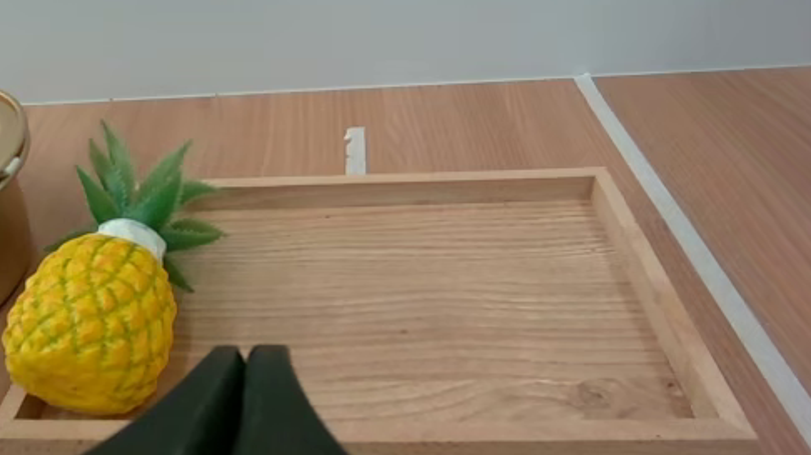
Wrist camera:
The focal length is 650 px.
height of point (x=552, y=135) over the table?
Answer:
0.0 in
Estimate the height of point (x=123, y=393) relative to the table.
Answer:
1.2 in
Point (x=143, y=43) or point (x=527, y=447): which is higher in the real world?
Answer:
point (x=143, y=43)
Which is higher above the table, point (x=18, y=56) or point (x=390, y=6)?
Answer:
point (x=390, y=6)
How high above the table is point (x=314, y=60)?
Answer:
0.9 in
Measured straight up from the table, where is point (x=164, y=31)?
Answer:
2.1 in
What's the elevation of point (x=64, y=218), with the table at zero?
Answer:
0.0 in
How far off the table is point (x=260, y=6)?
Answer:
2.6 in
